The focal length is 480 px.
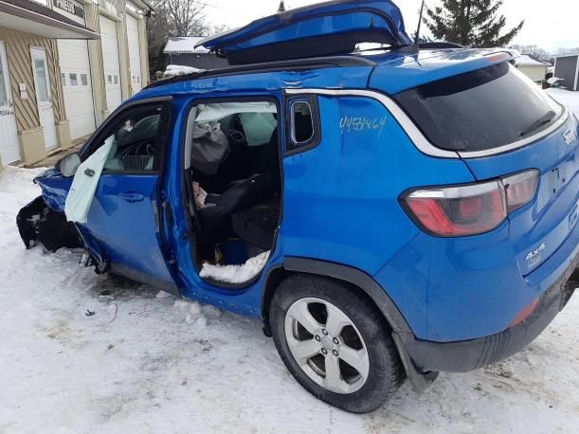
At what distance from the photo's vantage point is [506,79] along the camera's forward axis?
8.23ft

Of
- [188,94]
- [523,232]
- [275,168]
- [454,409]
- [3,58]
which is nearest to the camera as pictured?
[523,232]

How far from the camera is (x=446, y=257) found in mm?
2003

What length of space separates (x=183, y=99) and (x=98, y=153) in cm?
104

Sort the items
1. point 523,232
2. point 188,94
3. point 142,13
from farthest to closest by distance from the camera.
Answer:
1. point 142,13
2. point 188,94
3. point 523,232

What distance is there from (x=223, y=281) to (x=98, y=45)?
49.6ft

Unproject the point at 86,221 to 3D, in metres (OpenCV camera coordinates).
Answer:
(-1.64, 0.03, 3.84)

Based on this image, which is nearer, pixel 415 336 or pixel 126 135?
pixel 415 336

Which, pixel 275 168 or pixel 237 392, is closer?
pixel 237 392

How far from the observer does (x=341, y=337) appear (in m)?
2.47

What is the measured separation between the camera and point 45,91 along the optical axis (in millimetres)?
11785

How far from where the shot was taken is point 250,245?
3.46m

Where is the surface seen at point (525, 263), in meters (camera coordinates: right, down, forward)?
(1.06, 0.21, 2.14)

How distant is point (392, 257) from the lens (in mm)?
2114

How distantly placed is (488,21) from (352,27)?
2758 centimetres

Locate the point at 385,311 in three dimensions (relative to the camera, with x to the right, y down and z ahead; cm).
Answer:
(45, 44, 222)

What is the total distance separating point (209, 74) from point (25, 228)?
9.22ft

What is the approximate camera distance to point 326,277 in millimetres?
2443

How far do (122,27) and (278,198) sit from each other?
732 inches

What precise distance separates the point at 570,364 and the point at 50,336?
3415 millimetres

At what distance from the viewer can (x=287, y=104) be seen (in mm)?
2505

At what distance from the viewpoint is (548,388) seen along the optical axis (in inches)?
107

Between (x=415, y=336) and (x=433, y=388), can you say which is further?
(x=433, y=388)
